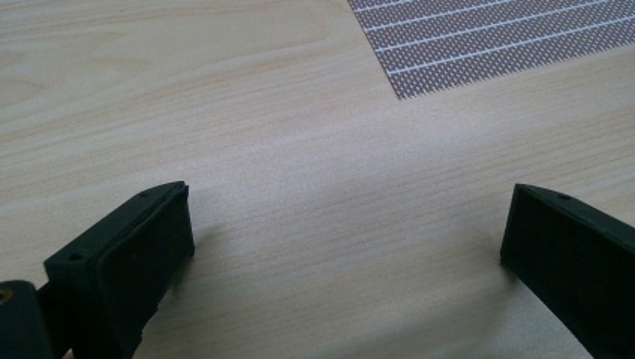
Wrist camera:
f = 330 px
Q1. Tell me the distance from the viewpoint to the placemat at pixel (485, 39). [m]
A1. 0.136 m

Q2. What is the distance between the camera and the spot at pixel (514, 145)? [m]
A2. 0.113 m

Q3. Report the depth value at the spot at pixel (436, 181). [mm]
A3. 107 mm

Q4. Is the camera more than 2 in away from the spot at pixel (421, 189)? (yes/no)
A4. yes

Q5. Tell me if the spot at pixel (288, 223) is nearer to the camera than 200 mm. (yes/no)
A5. yes

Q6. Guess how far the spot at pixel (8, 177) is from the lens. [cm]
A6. 10.9 cm

